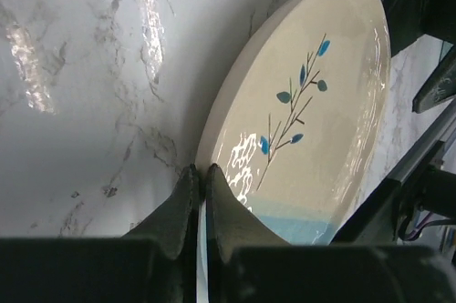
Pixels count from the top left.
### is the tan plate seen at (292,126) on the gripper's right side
Yes.

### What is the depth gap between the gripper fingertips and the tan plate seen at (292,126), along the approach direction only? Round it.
Roughly 6 cm.

